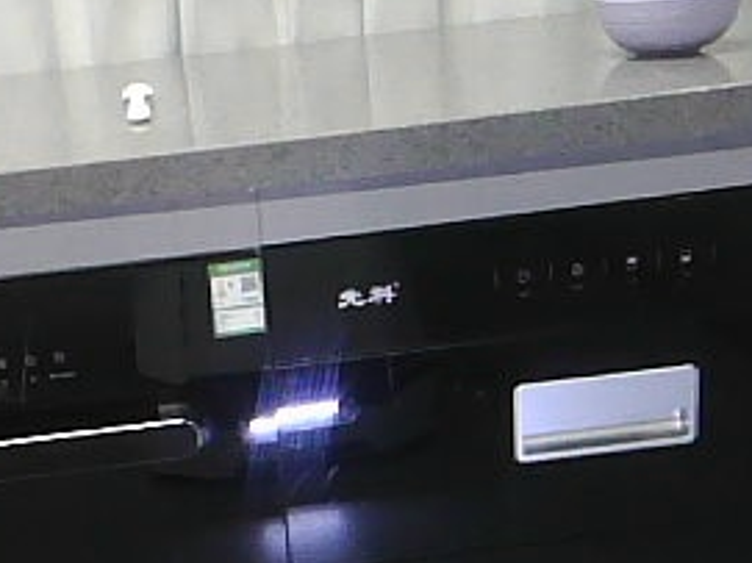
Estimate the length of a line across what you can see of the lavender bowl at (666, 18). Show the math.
Physical size: about 11.5 cm
Edge pixels: (600, 18), (733, 18)
Size in the image = 733 - 600 = 133 px
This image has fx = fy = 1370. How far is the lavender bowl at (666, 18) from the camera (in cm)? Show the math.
Distance = focal length * physical size / size in the image = 1370 * 11.5 / 133 = 118.5 cm
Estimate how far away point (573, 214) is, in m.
1.156
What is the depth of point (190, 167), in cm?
110.4
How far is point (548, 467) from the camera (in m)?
1.236
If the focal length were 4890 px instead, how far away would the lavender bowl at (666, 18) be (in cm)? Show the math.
Distance = focal length * physical size / size in the image = 4890 * 11.5 / 133 = 422.8 cm
